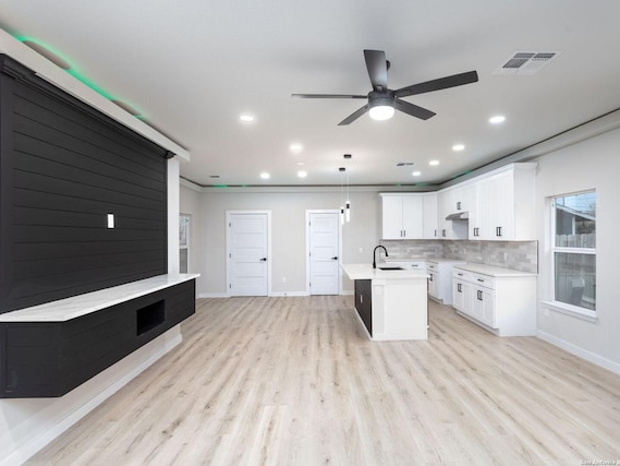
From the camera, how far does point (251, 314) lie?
5806 millimetres

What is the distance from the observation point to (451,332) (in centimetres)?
449

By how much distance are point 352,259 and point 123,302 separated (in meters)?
5.47

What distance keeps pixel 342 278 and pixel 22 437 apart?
6.03 m

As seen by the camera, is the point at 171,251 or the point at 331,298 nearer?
the point at 171,251

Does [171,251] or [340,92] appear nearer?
[340,92]

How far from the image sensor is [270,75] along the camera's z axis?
235 cm

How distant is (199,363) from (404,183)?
227 inches

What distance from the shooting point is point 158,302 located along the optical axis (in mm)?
3307

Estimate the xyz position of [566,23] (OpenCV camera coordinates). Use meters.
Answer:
(1.52, -1.24, 1.71)

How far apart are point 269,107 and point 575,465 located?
3.54 meters

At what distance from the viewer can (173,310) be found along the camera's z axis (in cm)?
347

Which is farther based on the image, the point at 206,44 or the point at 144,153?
the point at 144,153

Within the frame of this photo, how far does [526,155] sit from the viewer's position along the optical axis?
4.25 meters

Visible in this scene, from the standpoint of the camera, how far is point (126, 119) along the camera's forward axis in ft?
9.93

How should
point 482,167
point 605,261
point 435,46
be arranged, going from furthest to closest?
point 482,167
point 605,261
point 435,46

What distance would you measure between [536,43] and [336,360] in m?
3.42

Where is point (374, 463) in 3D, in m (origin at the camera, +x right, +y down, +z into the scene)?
(0.42, 1.49, 1.94)

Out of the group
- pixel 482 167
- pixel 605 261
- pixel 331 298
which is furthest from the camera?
pixel 331 298

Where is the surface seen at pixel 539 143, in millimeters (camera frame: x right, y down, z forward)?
(3173, -1229, 4003)

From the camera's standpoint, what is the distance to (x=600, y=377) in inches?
117

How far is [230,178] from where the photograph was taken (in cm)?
636

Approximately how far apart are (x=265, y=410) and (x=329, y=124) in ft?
9.41
